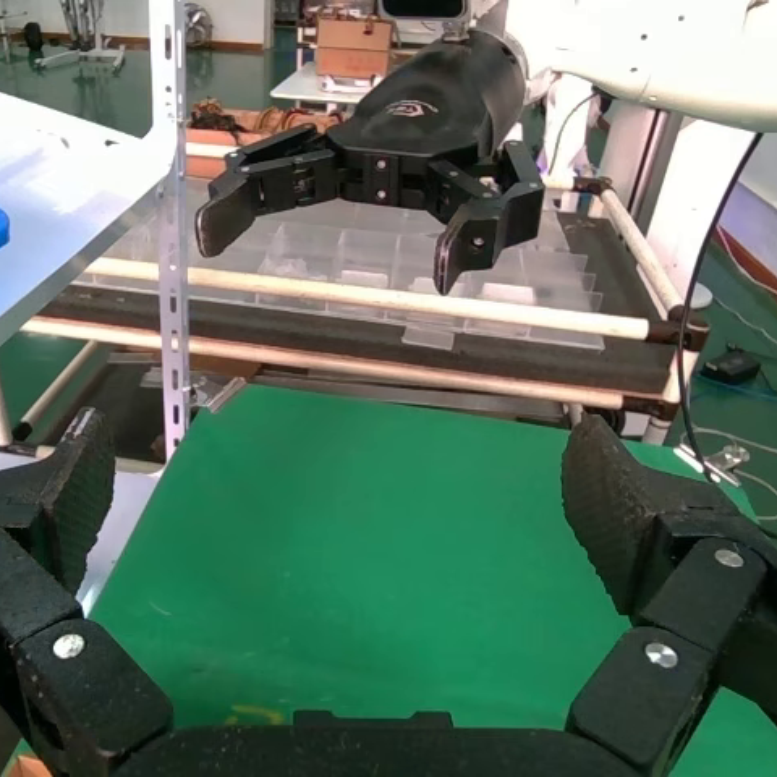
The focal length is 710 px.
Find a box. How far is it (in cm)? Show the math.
Location: (352, 39)
Edges: (318, 47), (391, 49)
Span in pixels = sqrt((391 - 318)**2 + (49 - 47)**2) = 73 px
Real span ~ 34.1 cm
Distance = focal length * real span / span in pixels = 710 * 34.1 / 73 = 331.7 cm
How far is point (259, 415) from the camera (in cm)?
78.2
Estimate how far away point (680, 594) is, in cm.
9.8
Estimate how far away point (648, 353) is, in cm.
96.5
